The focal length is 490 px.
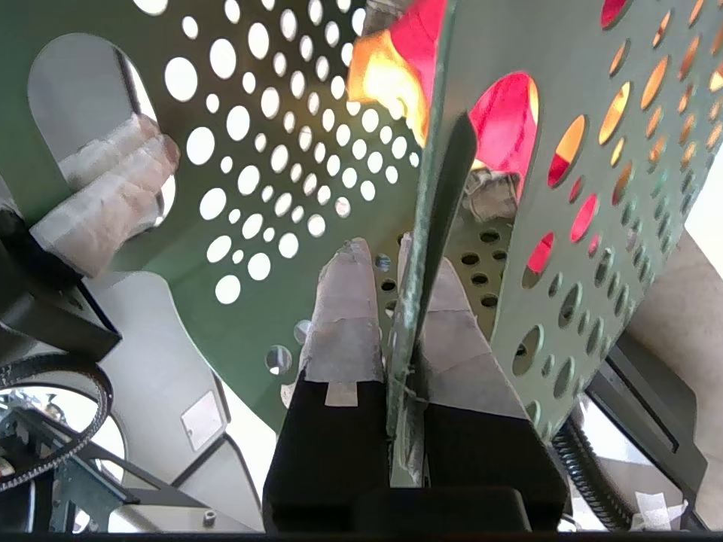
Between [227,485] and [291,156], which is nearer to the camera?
[291,156]

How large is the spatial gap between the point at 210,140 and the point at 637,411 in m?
0.400

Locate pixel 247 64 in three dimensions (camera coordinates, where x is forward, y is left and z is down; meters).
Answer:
(0.235, 0.056, -0.101)

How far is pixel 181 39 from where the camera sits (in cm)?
20.9

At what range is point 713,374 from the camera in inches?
23.12

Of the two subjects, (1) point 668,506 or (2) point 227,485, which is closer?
(1) point 668,506

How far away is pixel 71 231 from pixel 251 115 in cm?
10.3

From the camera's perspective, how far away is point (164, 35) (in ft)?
0.671

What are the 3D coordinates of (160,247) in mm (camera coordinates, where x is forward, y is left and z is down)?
(240, 102, -12)

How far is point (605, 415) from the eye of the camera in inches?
15.14

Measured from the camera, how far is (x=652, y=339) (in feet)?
1.995

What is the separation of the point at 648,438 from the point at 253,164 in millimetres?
382

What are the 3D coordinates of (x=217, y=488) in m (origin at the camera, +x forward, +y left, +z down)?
(1.405, 0.427, 0.641)

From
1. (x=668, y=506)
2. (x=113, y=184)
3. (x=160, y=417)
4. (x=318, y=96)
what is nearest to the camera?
(x=113, y=184)

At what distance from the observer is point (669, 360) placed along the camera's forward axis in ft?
1.997

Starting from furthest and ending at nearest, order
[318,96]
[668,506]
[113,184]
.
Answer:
1. [668,506]
2. [318,96]
3. [113,184]

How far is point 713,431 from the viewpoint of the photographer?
621 millimetres

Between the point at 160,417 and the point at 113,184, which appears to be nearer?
the point at 113,184

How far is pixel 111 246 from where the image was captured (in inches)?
8.36

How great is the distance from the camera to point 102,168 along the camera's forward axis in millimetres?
212

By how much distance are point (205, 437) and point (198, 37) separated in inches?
54.45

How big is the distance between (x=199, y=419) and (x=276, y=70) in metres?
1.315

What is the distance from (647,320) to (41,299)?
0.630 metres
